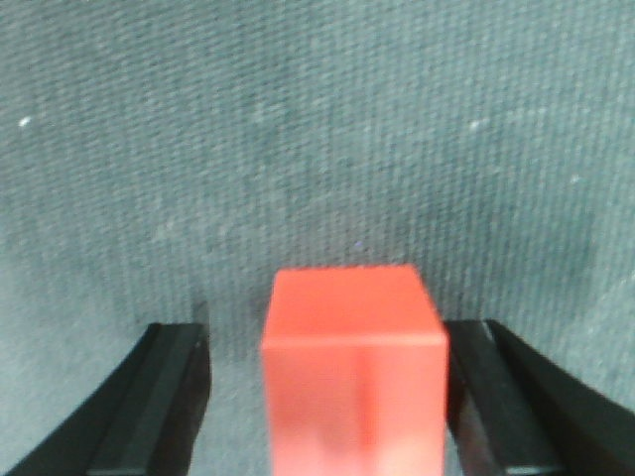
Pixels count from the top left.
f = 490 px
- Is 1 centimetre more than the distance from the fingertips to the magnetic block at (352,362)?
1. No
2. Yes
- 1. No
